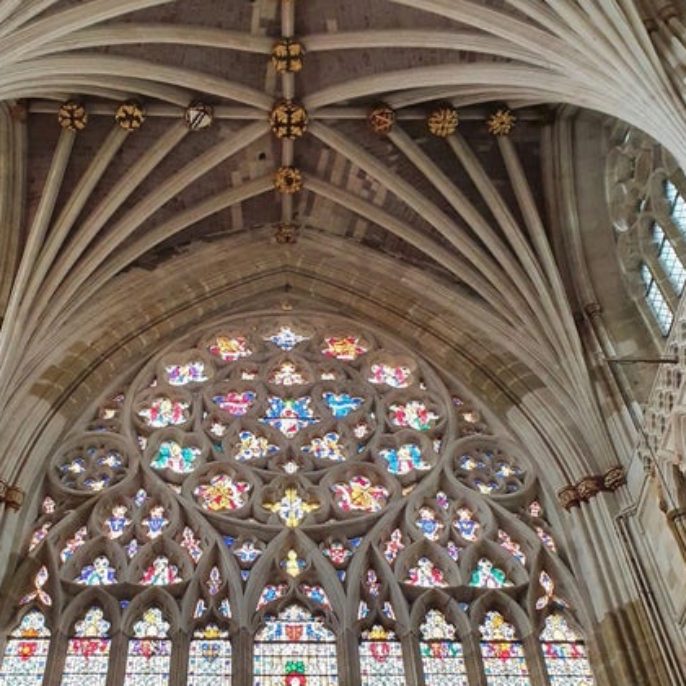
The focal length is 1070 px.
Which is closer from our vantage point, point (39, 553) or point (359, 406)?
point (39, 553)

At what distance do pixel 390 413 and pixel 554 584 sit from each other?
3.34 metres

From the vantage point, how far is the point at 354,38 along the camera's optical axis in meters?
13.5

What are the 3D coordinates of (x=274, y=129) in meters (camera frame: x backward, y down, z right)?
(-14.52, -2.88, -0.93)

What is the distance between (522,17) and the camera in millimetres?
12328

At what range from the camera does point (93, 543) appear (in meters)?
12.2

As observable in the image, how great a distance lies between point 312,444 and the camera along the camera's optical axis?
1380cm

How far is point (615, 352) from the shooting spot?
13119 millimetres

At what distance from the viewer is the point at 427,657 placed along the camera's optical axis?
1132 cm

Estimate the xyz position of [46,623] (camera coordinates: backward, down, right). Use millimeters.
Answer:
(-11404, 3023, -3197)

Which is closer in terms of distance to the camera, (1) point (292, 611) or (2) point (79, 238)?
(1) point (292, 611)

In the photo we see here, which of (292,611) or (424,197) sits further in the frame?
(424,197)

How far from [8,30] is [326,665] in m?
7.48

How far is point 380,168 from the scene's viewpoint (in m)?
14.9

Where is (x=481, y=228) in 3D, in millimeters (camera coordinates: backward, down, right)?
(-14497, -1523, 1846)

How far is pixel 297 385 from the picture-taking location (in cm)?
1471

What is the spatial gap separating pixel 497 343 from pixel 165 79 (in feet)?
18.1

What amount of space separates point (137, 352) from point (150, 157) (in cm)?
265

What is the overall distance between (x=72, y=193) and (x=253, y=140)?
2.60 metres

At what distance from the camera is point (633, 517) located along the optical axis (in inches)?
454

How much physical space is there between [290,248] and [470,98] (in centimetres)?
346
